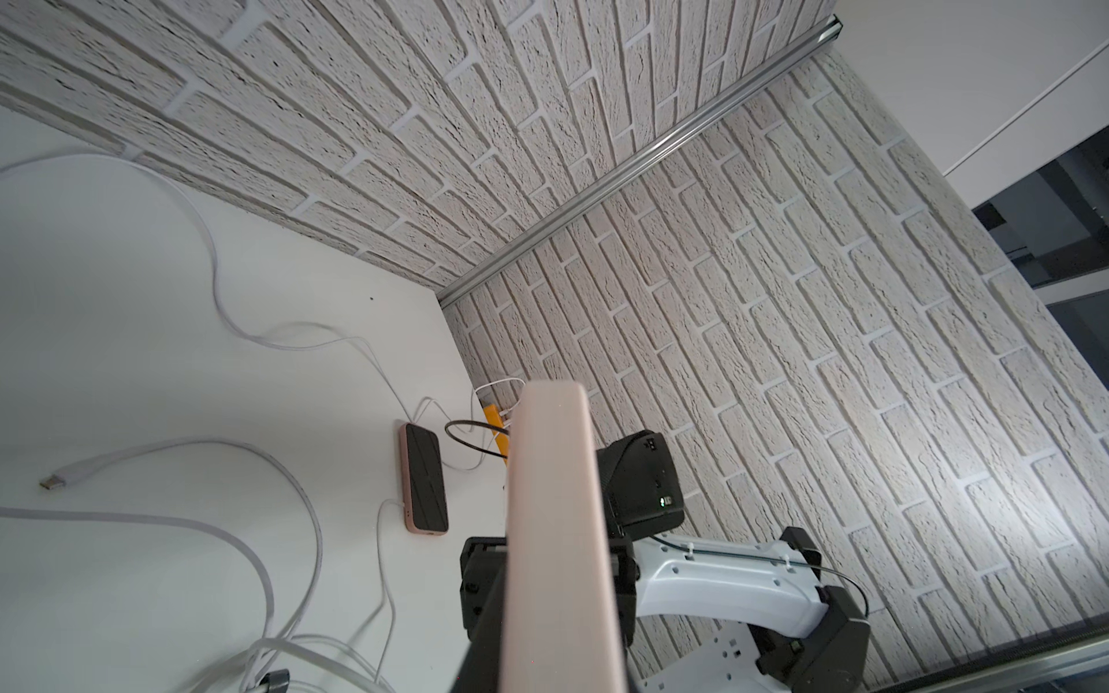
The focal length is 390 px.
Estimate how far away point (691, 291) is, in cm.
77.1
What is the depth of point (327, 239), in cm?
61.0
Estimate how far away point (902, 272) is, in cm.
66.8
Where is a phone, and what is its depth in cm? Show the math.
Location: (421, 463)
Edge pixels: (418, 426), (427, 533)
Span in the image = sqrt((427 - 418)^2 + (533 - 426)^2) = 107 px
Real span ≈ 14.3 cm
Distance from the camera = focal length * real span / span in the image = 390 * 14.3 / 107 = 52.1 cm
